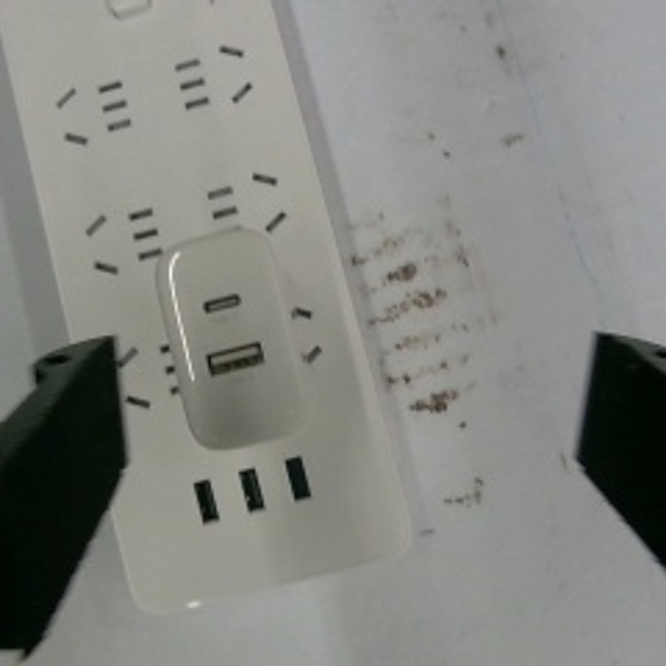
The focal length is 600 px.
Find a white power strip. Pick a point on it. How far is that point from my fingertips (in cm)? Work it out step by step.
Where the fingertips would meet: pixel (335, 378), depth ≈ 11.2 cm
White power strip: pixel (256, 506), depth ≈ 17.4 cm
Forward = object depth - fingertip depth = 17.4 - 11.2 = 6.2 cm
Right of the fingertips ≈ -1.8 cm
Down from the fingertips ≈ 4.1 cm
Straight-line distance = √(forward² + right² + down²) = √(6.2² + (-1.8)² + 4.1²) = 7.6 cm
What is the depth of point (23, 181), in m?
0.215
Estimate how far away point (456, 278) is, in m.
0.206
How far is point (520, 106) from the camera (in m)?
0.208
